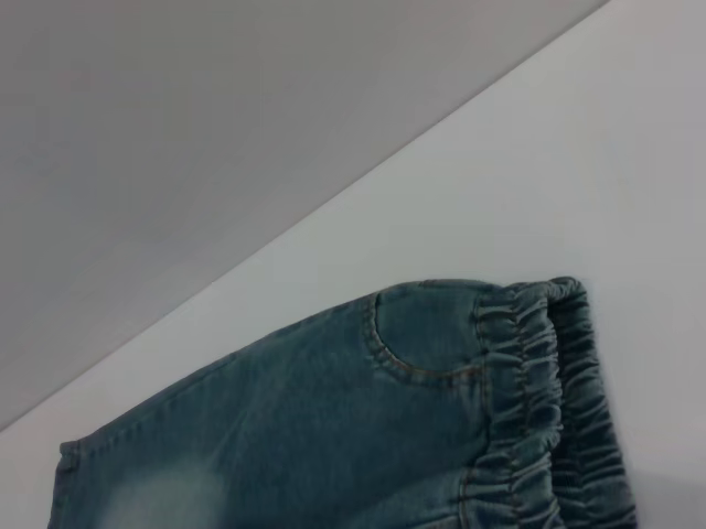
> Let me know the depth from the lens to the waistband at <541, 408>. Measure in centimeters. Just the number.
30.6
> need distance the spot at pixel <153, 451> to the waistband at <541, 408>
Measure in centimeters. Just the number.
33.5
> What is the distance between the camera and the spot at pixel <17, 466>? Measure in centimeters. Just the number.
70.0
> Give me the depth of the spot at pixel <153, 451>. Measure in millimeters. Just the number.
523
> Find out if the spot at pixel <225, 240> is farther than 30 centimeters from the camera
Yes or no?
Yes.
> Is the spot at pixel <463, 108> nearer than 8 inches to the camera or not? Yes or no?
No.
